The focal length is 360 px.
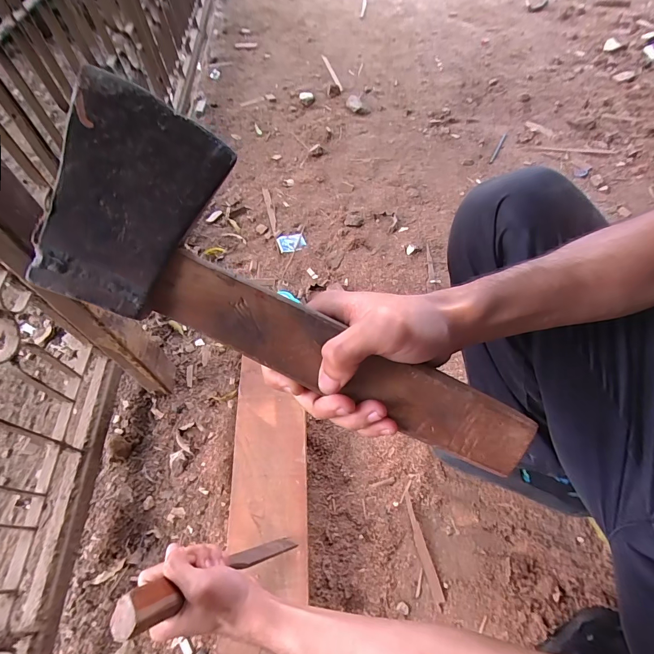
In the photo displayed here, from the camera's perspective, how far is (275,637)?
320mm

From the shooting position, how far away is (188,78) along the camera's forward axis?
132.5 cm

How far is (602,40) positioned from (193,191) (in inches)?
75.49

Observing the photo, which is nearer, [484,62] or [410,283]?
[410,283]

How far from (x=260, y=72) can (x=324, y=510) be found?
1.668 m

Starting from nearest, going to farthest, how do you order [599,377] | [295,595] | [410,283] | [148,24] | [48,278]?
[48,278] < [599,377] < [295,595] < [410,283] < [148,24]

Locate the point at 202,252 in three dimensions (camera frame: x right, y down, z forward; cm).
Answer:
(-31.3, -18.8, 90.2)

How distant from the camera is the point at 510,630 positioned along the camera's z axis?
1.560ft

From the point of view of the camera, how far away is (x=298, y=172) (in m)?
1.078

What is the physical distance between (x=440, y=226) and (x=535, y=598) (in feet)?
2.485

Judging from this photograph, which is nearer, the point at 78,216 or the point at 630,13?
the point at 78,216

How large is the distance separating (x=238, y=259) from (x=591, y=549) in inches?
34.14

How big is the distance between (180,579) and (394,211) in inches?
35.13

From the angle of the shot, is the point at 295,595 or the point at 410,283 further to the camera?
the point at 410,283

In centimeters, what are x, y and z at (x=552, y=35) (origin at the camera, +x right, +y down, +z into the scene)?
(91.6, -118.8, 145.8)

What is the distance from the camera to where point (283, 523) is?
0.514 metres

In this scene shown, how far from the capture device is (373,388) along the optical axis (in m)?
0.227

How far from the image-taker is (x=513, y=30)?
58.94 inches

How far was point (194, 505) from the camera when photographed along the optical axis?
59.6cm

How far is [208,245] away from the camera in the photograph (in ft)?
3.039

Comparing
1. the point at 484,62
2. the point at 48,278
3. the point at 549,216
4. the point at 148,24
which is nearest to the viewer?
the point at 48,278

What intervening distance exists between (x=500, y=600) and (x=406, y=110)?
1336mm

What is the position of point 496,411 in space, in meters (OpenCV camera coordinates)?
(0.118, 0.059, 0.250)
